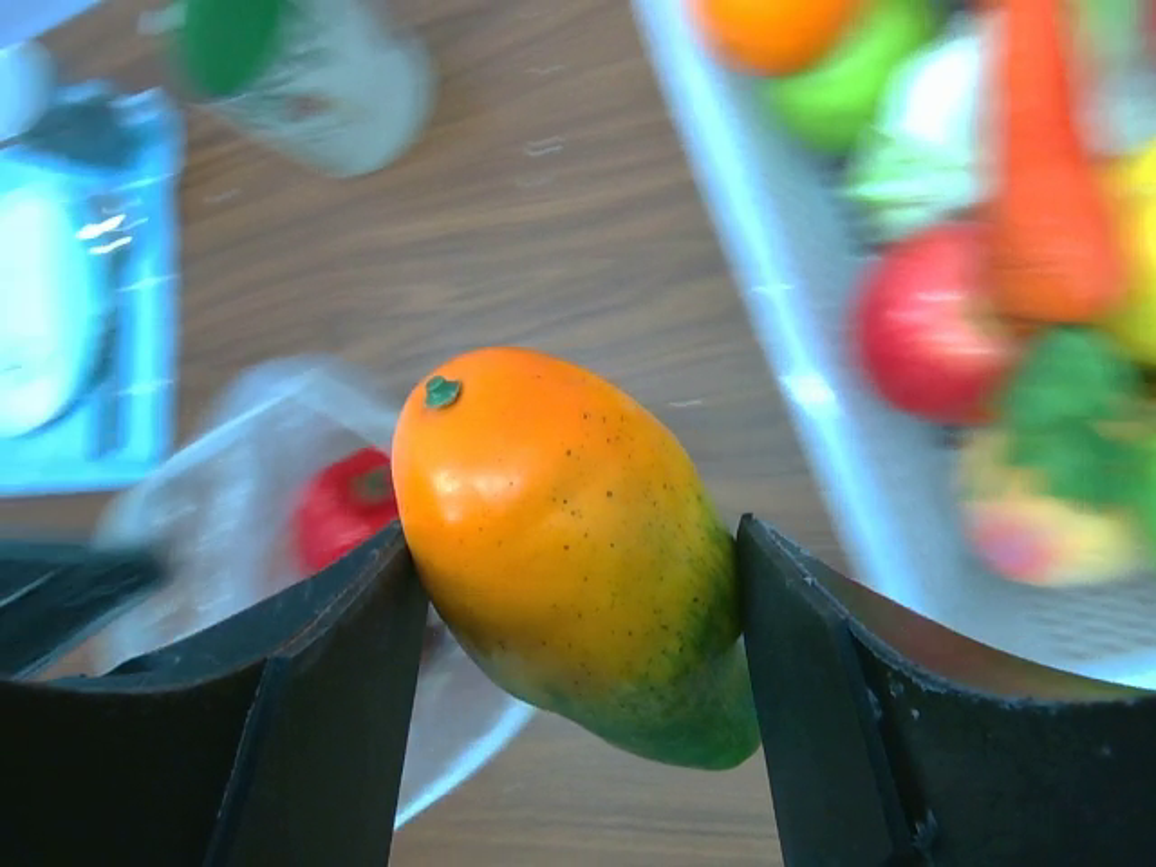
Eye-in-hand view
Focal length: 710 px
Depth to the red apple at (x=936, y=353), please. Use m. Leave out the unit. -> 0.251
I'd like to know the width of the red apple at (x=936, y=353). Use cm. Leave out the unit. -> 4.9
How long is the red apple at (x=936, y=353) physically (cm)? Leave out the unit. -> 7.3
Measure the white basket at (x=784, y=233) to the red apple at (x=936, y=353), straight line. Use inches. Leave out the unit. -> 3.0
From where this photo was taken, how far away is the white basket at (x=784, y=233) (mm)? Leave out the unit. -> 283
